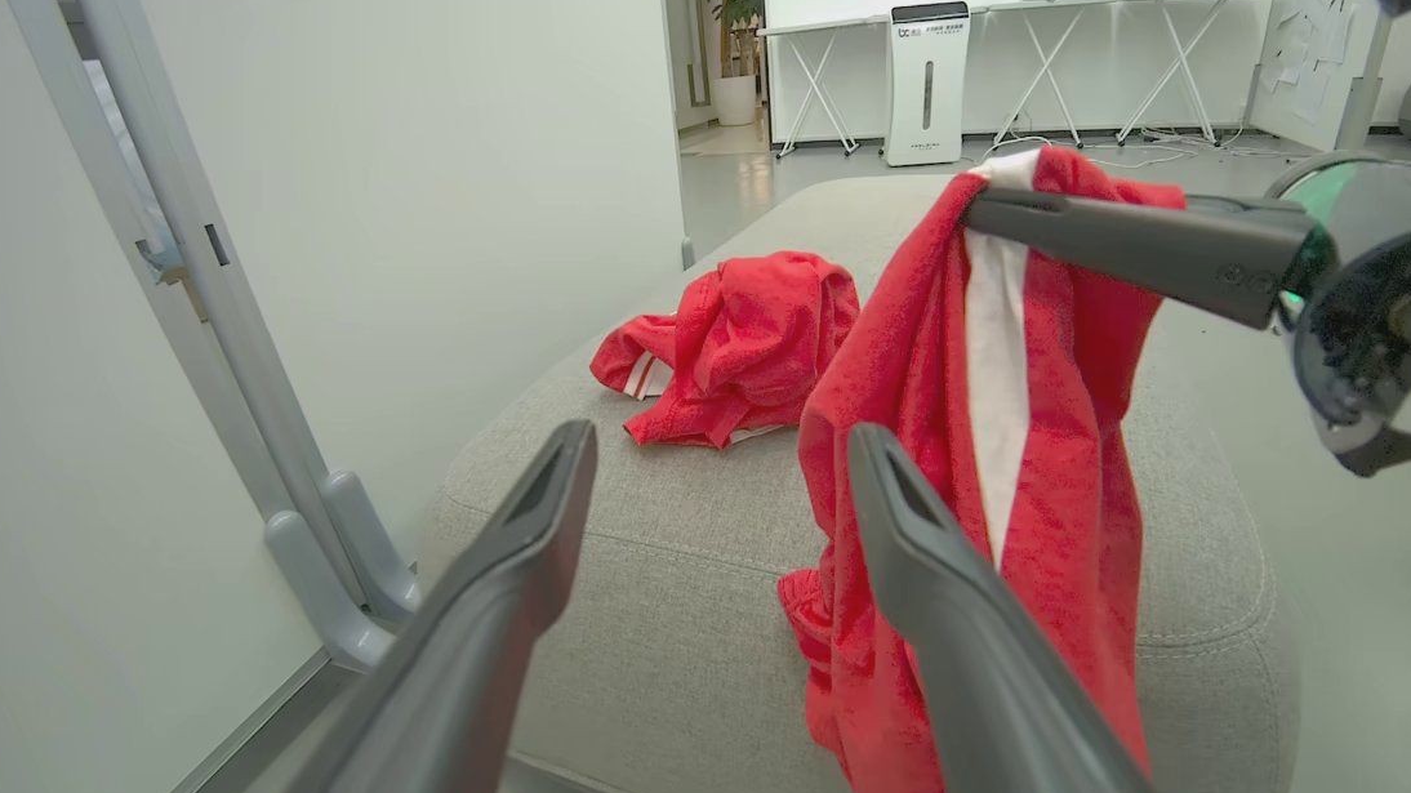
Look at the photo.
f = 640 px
<question>real length of the red clothing at pixel (734,355) (meters)?</question>
<answer>about 0.16m</answer>
<question>Measure the width of the red clothing at pixel (734,355) from the image. In meters, please.</question>
<answer>about 0.10m</answer>
<question>Is the white appliance farther from the camera than the red clothing at pixel (734,355), or is it the other way around?</question>
<answer>the white appliance</answer>
